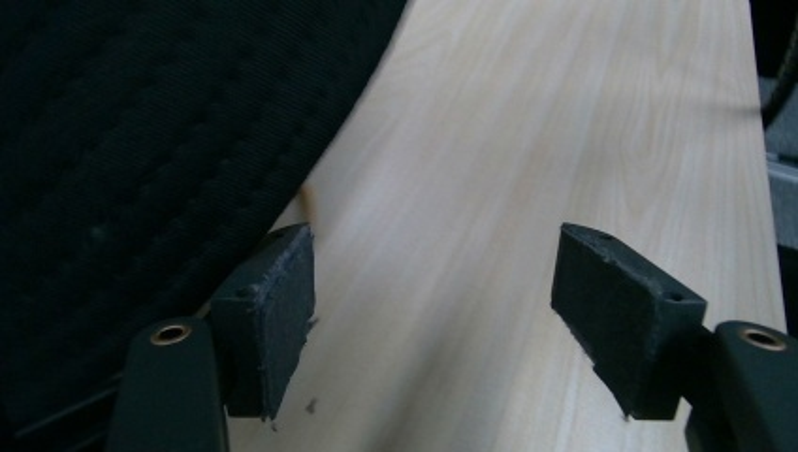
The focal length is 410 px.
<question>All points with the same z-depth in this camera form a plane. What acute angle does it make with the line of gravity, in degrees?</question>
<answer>about 52°</answer>
